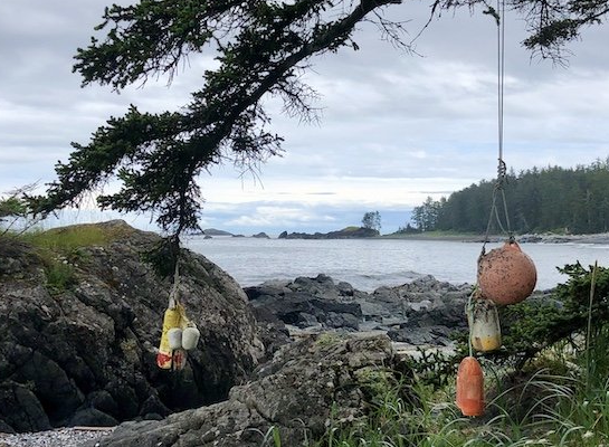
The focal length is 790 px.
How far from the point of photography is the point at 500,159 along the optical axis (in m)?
4.82

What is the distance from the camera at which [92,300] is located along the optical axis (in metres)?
11.7

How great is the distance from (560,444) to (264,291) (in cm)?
2222

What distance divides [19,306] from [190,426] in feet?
15.4

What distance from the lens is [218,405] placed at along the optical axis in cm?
744

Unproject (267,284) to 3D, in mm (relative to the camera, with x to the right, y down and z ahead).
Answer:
(-1296, 2139, 27607)

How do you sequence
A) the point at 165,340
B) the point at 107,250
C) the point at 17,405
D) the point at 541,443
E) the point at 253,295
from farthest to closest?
the point at 253,295, the point at 107,250, the point at 17,405, the point at 165,340, the point at 541,443

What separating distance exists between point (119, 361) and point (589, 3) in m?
7.64

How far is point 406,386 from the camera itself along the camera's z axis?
7.15m

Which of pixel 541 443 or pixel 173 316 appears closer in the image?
pixel 541 443

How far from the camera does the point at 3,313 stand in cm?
1070

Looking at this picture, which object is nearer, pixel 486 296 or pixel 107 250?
pixel 486 296

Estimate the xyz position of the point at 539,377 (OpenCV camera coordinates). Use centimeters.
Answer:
(207, 136, 698)

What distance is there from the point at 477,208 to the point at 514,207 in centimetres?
2296

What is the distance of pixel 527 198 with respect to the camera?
43561 millimetres

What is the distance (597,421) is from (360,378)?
256 cm

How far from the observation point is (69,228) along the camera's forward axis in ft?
44.9

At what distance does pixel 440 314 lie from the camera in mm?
23298

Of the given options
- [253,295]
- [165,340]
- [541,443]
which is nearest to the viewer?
[541,443]

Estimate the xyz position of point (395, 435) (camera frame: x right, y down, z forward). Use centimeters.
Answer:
(71, 166, 616)

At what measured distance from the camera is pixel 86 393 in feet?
35.3

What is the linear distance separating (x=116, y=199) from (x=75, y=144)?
51cm

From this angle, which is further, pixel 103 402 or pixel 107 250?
pixel 107 250
